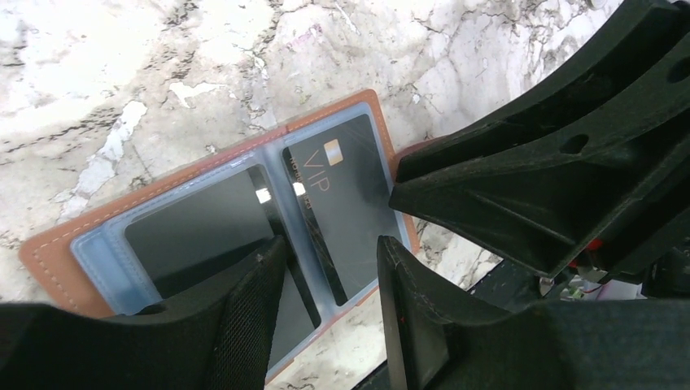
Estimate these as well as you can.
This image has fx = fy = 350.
**How far ahead of the fingertips is the dark grey credit card at (334, 166), measured along the gripper's pointing direction?**
Only counting the approach direction, the dark grey credit card at (334, 166) is forward of the fingertip plane by 0.038 meters.

**What is the lateral distance, with direction, from the gripper tips to the thin credit card at (193, 239)?**
With respect to the gripper tips, the lateral displacement of the thin credit card at (193, 239) is 0.050 meters left.

